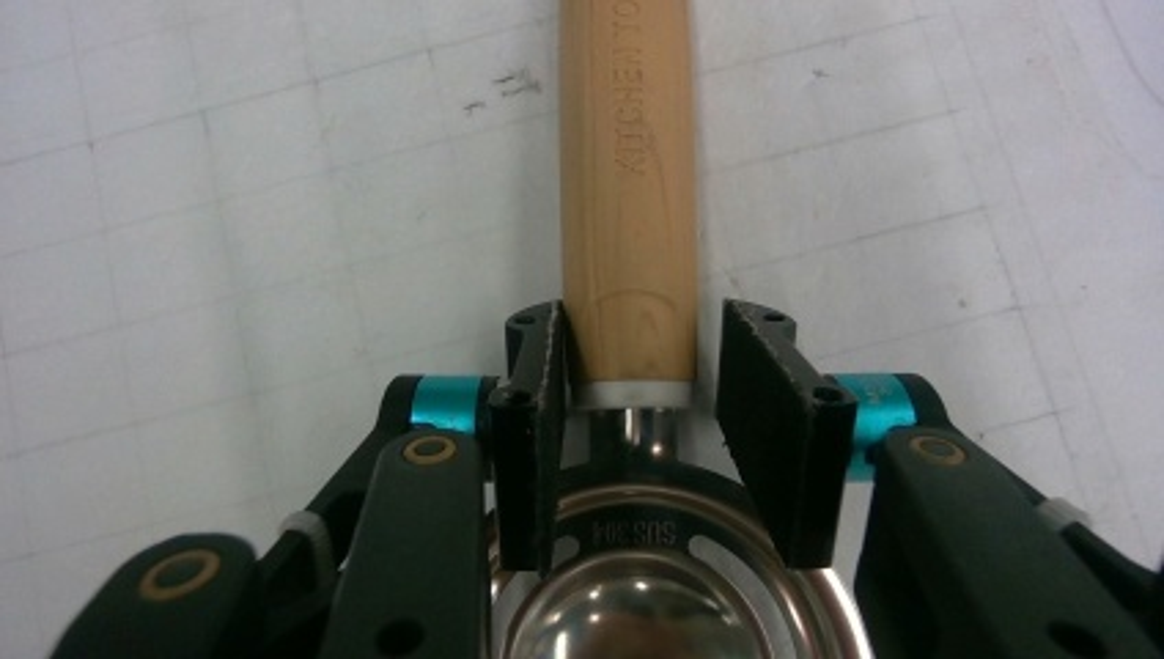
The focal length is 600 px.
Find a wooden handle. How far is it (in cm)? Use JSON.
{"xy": [627, 124], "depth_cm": 8.7}
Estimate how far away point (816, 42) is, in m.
0.115
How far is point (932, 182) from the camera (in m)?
0.111
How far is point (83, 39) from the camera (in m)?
0.124
